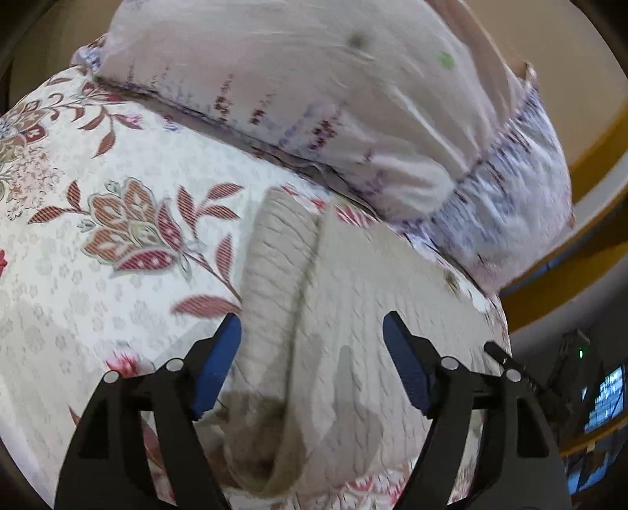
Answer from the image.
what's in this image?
A black two-fingered gripper reaches toward a folded cream knit item lying on a floral sheet beside pillows.
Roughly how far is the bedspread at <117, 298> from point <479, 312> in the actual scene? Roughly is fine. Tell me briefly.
The distance is about 0.57 m.
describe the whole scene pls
A wide-angle view looks down on a bed with a white sheet printed with reddish flowers and leaves, and pillows at the top. A cream ribbed knit item lies folded on the sheet, with two black gripper fingers with blue pads in front of it. Yellow-brown and white curved-looking surfaces and a dark area with a lit screen or window show at the right.
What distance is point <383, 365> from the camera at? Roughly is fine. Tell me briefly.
Approximately 0.18 m.
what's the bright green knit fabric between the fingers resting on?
The knit fabric is cream or beige, not bright green, and it's resting on a floral-patterned sheet.
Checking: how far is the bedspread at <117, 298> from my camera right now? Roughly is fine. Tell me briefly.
0.10 m.
